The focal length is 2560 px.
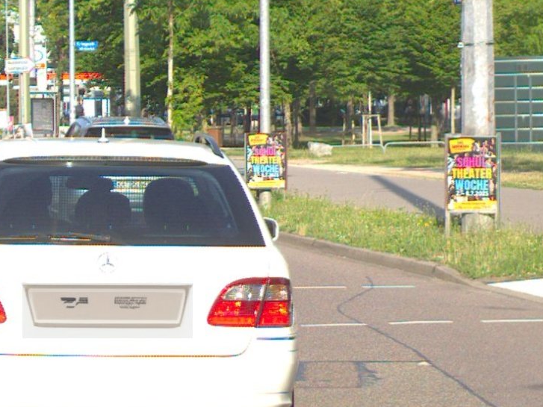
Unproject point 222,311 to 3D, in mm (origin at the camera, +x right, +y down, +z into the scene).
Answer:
(-199, 442, 10496)

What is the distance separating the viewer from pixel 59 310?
10.2m

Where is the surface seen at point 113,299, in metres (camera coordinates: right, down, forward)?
(-0.65, 0.39, 10.52)

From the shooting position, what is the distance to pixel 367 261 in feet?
86.6

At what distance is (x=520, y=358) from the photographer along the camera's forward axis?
53.7 feet

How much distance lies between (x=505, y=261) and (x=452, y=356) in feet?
27.3

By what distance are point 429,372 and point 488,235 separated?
36.8ft

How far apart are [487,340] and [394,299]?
150 inches

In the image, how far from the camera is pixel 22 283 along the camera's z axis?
10422 mm

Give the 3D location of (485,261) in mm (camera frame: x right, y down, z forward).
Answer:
(2074, 558, 24863)

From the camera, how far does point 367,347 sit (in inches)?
676

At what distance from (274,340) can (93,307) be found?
0.76 metres

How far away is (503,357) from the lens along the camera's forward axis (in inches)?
646

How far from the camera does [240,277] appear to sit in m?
10.5

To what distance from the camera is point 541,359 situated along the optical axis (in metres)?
16.3

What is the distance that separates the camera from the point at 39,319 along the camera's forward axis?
1043cm
